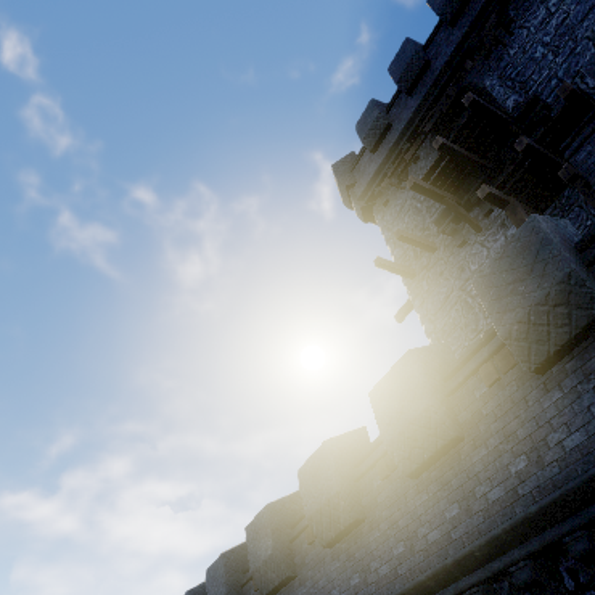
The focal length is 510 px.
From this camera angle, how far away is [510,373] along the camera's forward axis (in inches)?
290

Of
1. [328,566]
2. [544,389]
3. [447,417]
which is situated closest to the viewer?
[544,389]

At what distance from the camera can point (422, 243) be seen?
17.2 metres

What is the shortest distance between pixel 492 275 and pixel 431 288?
32.3ft

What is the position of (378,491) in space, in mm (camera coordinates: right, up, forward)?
(1584, -3730, 9354)

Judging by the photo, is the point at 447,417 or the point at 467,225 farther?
the point at 467,225

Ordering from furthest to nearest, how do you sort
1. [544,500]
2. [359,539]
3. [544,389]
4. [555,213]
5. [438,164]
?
1. [438,164]
2. [555,213]
3. [359,539]
4. [544,389]
5. [544,500]

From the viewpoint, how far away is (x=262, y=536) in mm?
11947

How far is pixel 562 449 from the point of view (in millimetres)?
6277

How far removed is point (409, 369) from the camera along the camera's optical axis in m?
8.67

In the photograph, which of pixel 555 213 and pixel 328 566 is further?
pixel 555 213

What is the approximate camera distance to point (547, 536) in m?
6.17

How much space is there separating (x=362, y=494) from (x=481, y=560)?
3123 mm

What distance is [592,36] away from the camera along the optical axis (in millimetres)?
13997

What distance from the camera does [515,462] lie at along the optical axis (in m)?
6.85

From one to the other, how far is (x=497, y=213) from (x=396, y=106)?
780cm

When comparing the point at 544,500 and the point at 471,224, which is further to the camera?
the point at 471,224

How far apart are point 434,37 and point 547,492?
18.2 metres

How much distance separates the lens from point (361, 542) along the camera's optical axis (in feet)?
30.9

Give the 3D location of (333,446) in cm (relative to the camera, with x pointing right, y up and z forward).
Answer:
(80, -315, 1047)

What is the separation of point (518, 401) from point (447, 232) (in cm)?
1037

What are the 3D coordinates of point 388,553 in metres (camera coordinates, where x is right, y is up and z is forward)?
(1.67, -4.66, 8.67)

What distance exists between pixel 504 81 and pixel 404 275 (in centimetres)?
672
